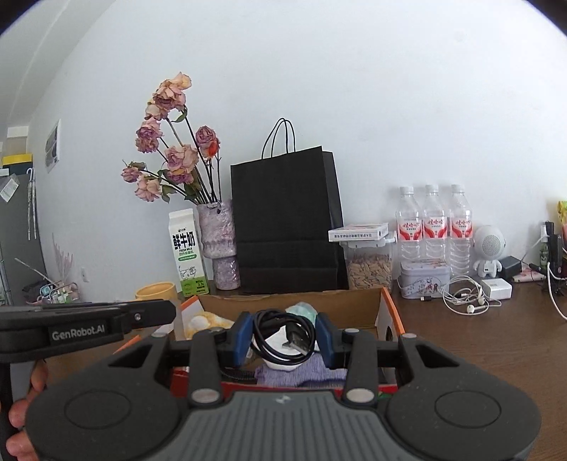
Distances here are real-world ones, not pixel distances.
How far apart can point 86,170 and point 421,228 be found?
1577 mm

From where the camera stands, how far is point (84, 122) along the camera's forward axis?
105.4cm

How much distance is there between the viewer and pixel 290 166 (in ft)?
1.848

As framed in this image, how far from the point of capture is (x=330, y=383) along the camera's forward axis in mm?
205

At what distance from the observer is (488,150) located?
454 millimetres

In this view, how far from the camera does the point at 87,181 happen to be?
111.7 cm

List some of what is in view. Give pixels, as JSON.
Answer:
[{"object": "coiled black USB cable", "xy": [276, 337]}, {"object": "purple cloth", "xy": [319, 369]}]

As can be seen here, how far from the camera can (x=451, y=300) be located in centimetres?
43.2

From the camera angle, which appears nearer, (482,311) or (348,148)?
(482,311)

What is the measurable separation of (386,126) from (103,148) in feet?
4.116

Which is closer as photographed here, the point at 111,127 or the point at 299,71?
the point at 299,71

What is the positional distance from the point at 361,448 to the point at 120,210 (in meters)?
1.263

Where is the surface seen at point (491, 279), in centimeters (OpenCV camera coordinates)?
(42.9, 4.8, 42.1)

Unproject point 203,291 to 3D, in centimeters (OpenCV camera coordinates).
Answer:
(-21.9, 9.7, 69.3)

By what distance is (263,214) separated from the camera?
616mm

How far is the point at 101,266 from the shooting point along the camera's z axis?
120.5 centimetres

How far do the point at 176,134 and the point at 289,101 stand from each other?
37.1 centimetres

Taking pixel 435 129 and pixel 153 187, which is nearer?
pixel 435 129
